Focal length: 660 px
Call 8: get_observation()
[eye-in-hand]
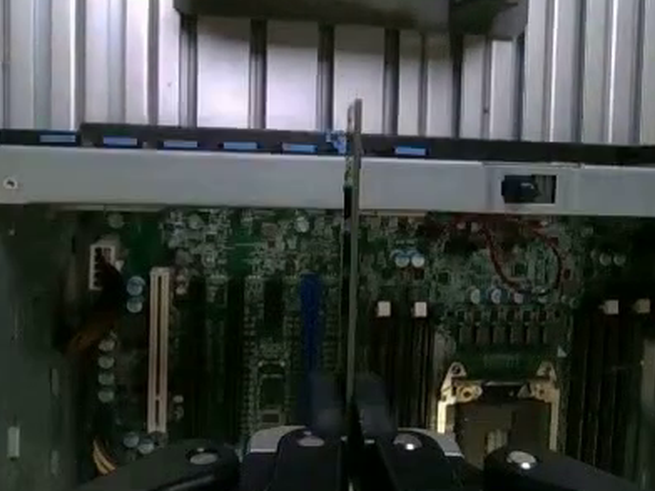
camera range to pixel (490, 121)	0.401 m
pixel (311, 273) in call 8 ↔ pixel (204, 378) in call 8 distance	0.083 m
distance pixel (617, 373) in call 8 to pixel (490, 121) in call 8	0.171 m
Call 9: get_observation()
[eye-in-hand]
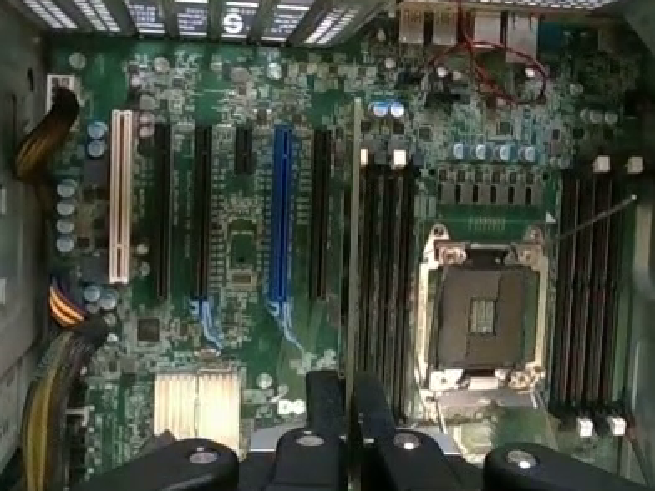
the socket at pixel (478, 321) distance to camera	0.378 m
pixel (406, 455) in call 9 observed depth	0.109 m
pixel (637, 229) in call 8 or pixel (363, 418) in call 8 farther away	pixel (637, 229) in call 8
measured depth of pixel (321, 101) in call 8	0.378 m
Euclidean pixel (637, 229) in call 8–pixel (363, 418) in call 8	0.335 m
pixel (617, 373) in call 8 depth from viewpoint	0.412 m
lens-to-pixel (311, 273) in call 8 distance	0.370 m
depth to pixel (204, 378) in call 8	0.364 m
